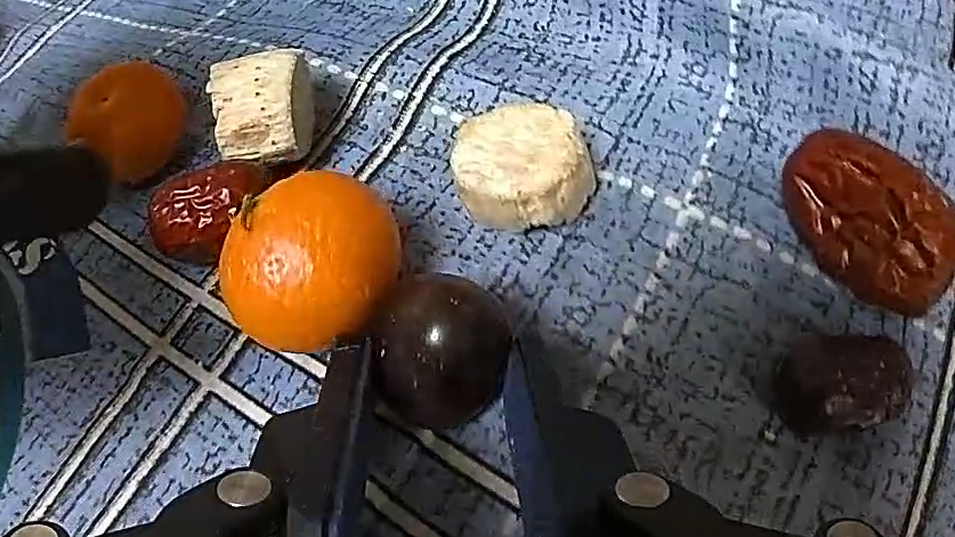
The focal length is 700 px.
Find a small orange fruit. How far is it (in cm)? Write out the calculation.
Location: (312, 252)
Endpoints: (253, 339), (360, 183)
Size in pixels = sqrt((360 - 253)**2 + (339 - 183)**2) = 189 px
True size ~ 3.5 cm
Depth = focal length * true size / size in pixels = 700 * 3.5 / 189 = 13.0 cm
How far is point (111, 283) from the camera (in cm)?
15.7
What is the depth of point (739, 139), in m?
0.152
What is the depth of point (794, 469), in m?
0.106
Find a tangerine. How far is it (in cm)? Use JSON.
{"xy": [128, 113], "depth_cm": 16.2}
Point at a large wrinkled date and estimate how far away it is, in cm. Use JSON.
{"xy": [869, 211], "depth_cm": 11.4}
